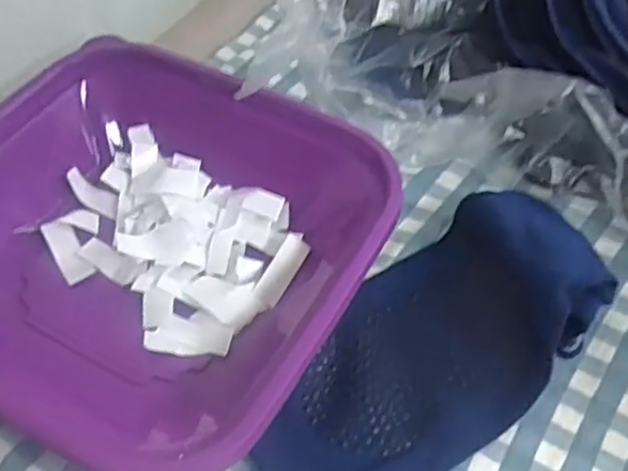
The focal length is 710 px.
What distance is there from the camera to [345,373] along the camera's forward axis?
0.288 meters

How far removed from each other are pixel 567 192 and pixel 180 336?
0.643 ft

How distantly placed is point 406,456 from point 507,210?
0.113m

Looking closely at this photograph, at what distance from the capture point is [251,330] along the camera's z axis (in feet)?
0.973

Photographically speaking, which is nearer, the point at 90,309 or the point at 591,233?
the point at 90,309

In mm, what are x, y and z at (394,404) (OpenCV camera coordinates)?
(32, 68, 280)

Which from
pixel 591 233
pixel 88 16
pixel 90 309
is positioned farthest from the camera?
pixel 88 16

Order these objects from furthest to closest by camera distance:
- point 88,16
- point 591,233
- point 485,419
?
1. point 88,16
2. point 591,233
3. point 485,419

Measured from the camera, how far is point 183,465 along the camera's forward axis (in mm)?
229

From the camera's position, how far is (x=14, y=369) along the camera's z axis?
11.30 inches

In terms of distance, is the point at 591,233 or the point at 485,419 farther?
the point at 591,233

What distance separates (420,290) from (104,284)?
0.142 metres

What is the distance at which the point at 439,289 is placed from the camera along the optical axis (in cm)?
31.1

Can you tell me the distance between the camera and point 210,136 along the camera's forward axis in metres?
0.350

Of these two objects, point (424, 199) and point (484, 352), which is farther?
point (424, 199)

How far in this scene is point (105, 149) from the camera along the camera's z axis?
1.167ft

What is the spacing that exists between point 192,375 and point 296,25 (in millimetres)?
153

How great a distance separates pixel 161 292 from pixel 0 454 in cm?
9.1

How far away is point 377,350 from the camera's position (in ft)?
0.968

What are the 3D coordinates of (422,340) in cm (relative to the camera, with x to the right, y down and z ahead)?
(4.6, 4.5, 29.7)

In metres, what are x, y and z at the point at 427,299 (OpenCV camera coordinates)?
(0.050, 0.028, 0.309)

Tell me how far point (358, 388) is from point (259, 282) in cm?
6.4

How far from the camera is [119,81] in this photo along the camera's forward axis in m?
0.346
